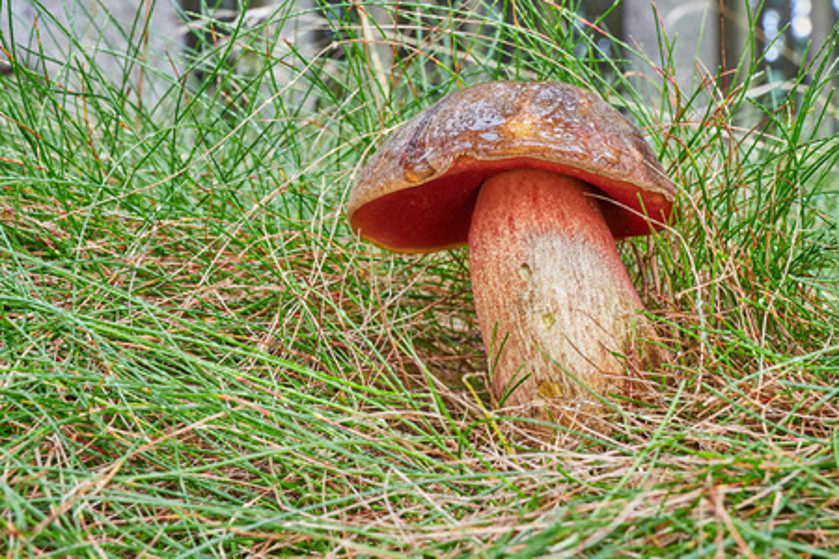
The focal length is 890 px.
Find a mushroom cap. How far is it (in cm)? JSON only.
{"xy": [502, 142], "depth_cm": 29.1}
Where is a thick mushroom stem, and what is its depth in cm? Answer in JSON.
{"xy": [550, 291], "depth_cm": 32.0}
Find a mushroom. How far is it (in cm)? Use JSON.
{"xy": [528, 228], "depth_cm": 32.8}
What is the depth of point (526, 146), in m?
0.29
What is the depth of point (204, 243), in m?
0.37
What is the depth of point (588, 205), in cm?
33.8
